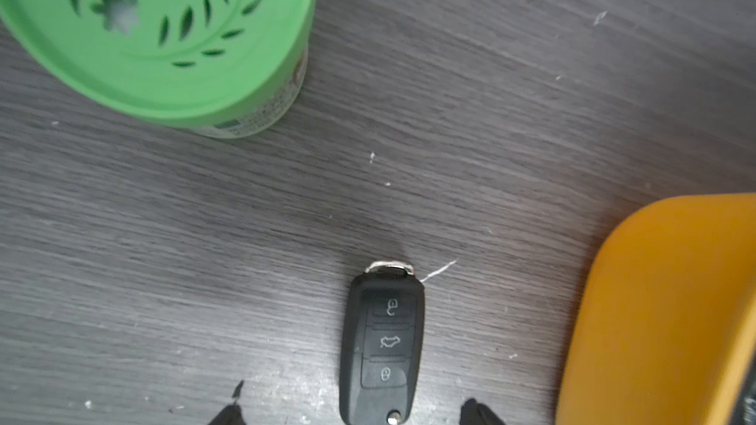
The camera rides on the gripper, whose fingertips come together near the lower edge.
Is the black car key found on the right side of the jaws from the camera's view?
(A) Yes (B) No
A
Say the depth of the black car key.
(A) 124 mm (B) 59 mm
A
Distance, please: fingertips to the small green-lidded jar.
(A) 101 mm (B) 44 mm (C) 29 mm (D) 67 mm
A
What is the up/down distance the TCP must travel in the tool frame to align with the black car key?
Up by 4 mm
